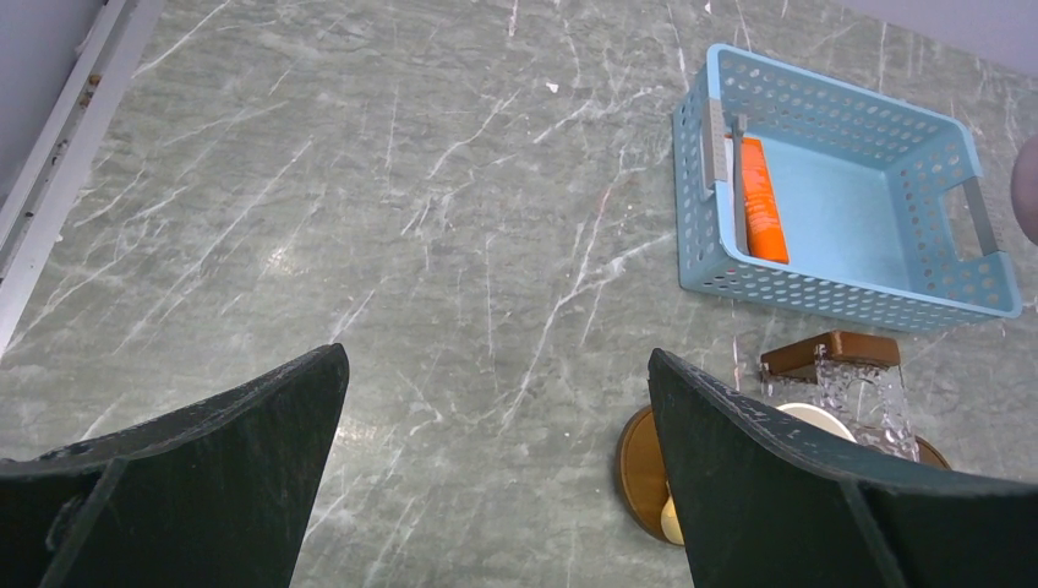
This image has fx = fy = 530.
Is the width of the basket above 20 cm? Write 1 for yes and 0 for no. 1
